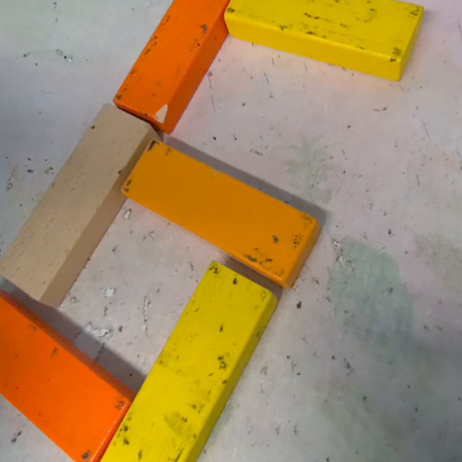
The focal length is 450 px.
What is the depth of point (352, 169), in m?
0.202
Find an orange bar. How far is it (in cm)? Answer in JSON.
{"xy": [169, 70], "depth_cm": 22.0}
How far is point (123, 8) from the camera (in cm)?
25.7
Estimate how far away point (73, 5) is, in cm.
26.6
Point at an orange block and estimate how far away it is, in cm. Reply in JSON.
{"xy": [30, 364], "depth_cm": 19.0}
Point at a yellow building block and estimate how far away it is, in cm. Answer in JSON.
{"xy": [169, 419], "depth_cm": 17.2}
